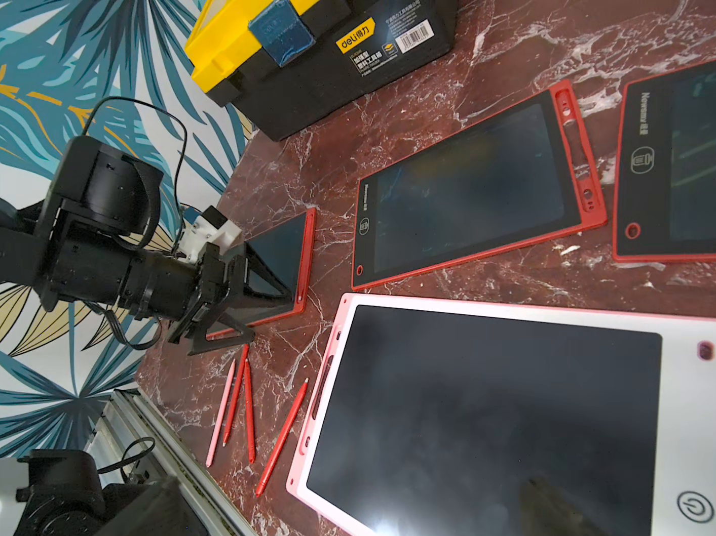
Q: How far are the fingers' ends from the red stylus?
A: about 0.273 m
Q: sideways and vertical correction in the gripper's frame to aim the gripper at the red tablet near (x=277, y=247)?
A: left: 0.103 m, then down: 0.067 m
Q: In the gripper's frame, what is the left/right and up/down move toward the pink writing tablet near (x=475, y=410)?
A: right: 0.090 m, then down: 0.090 m
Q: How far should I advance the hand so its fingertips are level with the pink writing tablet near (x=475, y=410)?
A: about 0.125 m
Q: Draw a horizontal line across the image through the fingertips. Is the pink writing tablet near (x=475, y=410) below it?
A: no
